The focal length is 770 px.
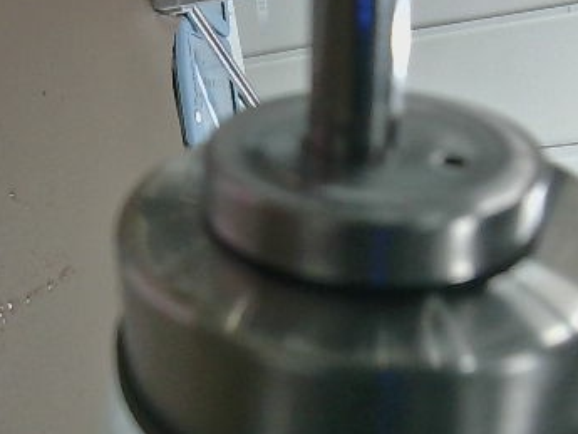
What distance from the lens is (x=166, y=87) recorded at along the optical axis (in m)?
0.616

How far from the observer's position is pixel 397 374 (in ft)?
0.637

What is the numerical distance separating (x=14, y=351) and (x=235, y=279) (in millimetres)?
200

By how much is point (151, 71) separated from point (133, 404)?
1.296 ft

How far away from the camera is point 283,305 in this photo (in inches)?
8.06

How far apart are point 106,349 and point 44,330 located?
72 mm

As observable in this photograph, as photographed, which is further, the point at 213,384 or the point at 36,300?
the point at 36,300

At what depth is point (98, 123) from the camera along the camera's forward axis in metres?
0.484

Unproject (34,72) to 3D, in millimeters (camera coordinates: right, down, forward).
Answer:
(-137, -78, 413)

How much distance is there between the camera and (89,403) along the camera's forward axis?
43.5 cm

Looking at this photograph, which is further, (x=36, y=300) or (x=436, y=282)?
(x=36, y=300)

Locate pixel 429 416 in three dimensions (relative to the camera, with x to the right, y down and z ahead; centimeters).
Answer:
(3.6, 5.1, 20.1)

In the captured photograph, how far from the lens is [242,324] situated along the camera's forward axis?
201 mm

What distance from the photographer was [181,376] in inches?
8.35

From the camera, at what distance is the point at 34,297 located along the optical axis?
0.389 metres

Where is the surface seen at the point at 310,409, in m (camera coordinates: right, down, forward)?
(0.005, 0.049, 0.197)

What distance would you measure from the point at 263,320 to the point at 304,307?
11 mm

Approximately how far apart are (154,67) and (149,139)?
6.4 cm

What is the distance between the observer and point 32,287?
15.35 inches

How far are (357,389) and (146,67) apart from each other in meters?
0.433
